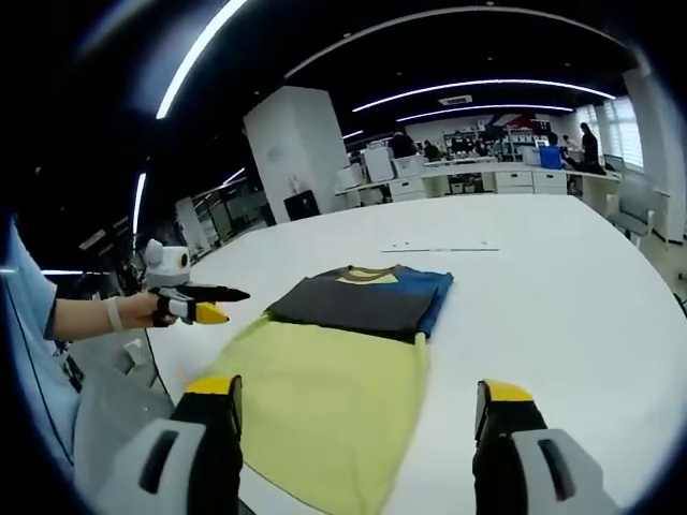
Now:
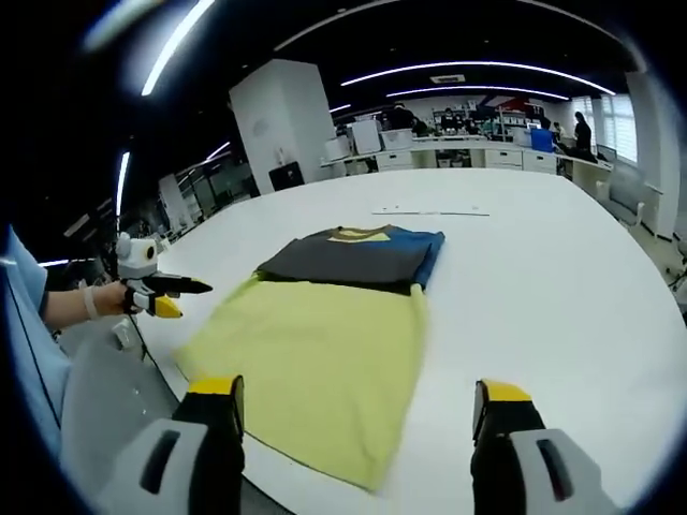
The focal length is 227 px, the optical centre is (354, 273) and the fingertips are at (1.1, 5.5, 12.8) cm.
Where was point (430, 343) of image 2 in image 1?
[431, 394]
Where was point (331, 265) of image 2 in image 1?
[338, 309]
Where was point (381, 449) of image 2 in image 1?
[374, 495]
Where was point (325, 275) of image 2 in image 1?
[333, 319]
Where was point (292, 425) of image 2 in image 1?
[294, 466]
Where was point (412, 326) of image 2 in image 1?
[414, 377]
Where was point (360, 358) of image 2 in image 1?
[361, 407]
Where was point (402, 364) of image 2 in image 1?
[401, 414]
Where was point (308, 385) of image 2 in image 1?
[311, 430]
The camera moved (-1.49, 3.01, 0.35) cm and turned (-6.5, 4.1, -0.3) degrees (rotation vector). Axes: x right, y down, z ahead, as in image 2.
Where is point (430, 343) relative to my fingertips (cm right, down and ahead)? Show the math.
In image 1: (431, 394)
Lens distortion: too large to triangulate
Depth by eye ≈ 21.9 cm
Right of the camera ≈ 7.9 cm
Down from the camera ≈ 7.3 cm
From the fingertips = (right, down, depth) - fingertips = (7.9, 7.3, 21.9) - (1.1, 5.5, 12.8) = (6.8, 1.8, 9.1) cm
Between the fingers? no
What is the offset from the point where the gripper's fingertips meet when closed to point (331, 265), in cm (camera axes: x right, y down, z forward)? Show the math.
In image 1: (338, 309)
Lens distortion: small
Without the rotation = (338, 309) rotated by (6.5, -4.1, 0.3) degrees = (322, 283)
Disparity in y = 283 - 265 = 18 px
Pixels from centre = 283 - 273 = 10 px
Depth = (focal length × move down - pixels from centre × move ahead) / disparity = (227 × 3.01 - 10 × 0.35) / 18 = (683.27 - 3.5) / 18 = 679.77 / 18 = 37.8 cm
Right of the camera = (x - centre x) × depth / focal length = (331 - 354) × 37.8 / 227 = -3.8 cm
Down from the camera = (y - centre y) × depth / focal length = (265 - 273) × 37.8 / 227 = -1.3 cm
From the fingertips = (right, down, depth) - fingertips = (-3.8, -1.3, 37.8) - (1.1, 5.5, 12.8) = (-4.9, -6.8, 25.0) cm
Between the fingers? no
